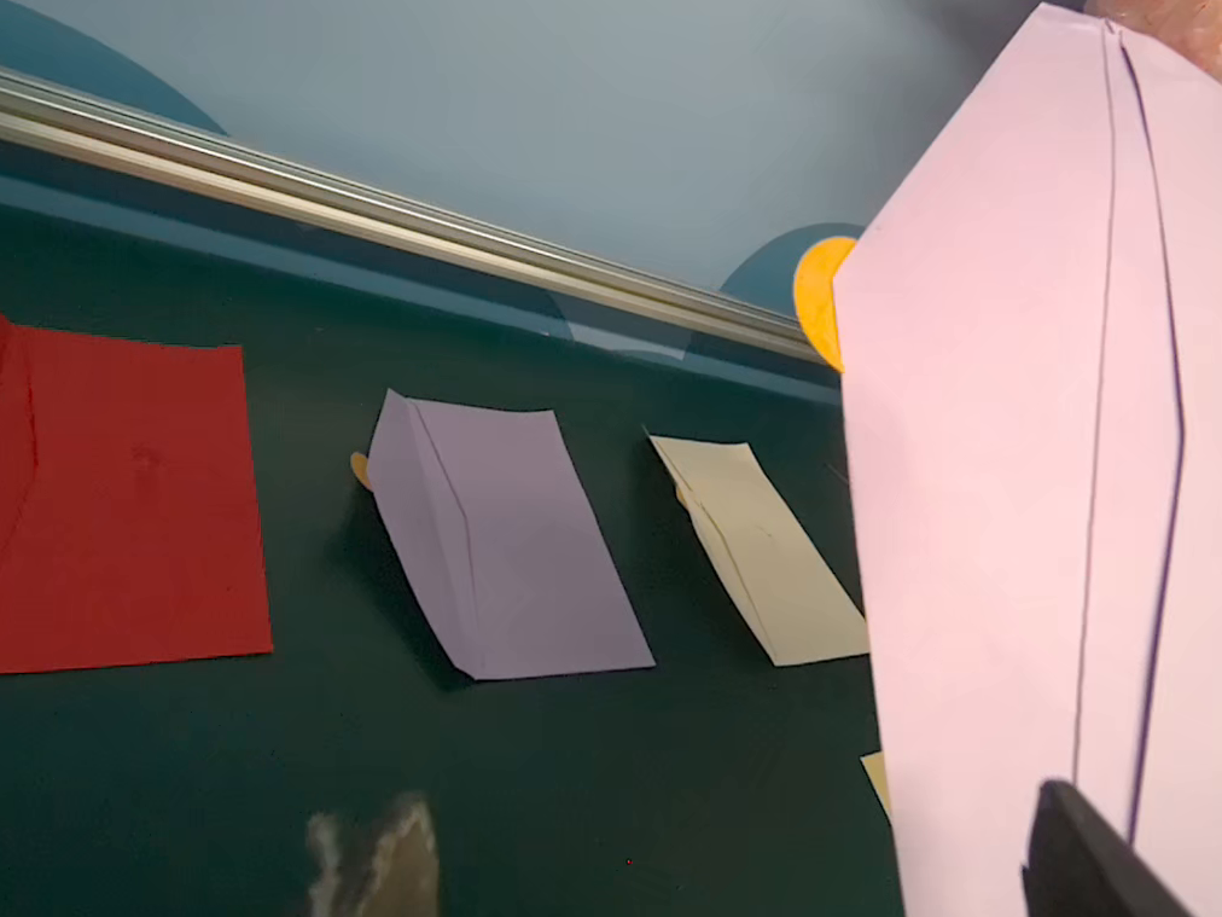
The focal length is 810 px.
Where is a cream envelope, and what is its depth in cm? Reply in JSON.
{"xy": [763, 551], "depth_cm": 59.4}
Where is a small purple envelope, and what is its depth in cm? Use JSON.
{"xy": [504, 545], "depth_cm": 46.9}
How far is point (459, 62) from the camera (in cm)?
58.4
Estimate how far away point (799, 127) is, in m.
0.72
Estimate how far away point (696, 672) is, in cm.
47.0
